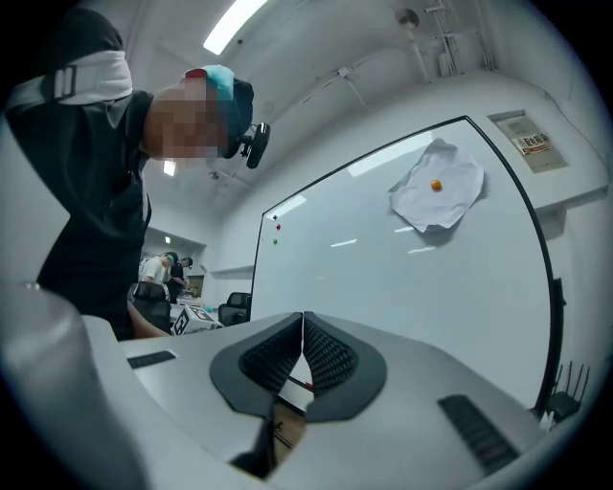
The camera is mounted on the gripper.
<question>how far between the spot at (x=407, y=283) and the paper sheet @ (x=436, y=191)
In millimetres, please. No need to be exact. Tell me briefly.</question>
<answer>That's roughly 274 mm.</answer>
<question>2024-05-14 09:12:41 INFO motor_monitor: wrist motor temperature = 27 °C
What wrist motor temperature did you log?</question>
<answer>The logged wrist motor temperature was 27 °C.</answer>
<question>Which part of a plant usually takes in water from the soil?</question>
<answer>The roots</answer>
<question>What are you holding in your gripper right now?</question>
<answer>Nothing that I can see</answer>
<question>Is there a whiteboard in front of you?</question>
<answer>Yes, there is a large whiteboard in front of me.</answer>
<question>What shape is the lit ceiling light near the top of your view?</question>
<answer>A long rectangle</answer>
